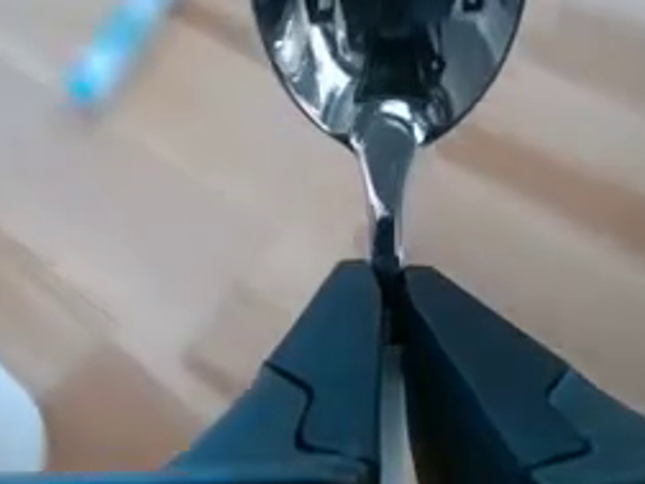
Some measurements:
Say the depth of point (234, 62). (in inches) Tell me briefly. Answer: Relative to the camera, point (234, 62) sits at a depth of 10.4in.
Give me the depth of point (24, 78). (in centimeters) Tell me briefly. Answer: The range from the camera to point (24, 78) is 27.6cm.
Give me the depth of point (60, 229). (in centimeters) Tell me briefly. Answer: Relative to the camera, point (60, 229) sits at a depth of 24.8cm.
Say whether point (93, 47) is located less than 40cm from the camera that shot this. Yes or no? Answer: yes
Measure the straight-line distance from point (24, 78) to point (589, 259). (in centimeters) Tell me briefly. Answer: Point (24, 78) and point (589, 259) are 19.0cm apart.
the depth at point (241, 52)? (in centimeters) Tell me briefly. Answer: The distance between the lens and point (241, 52) is 26.7cm.
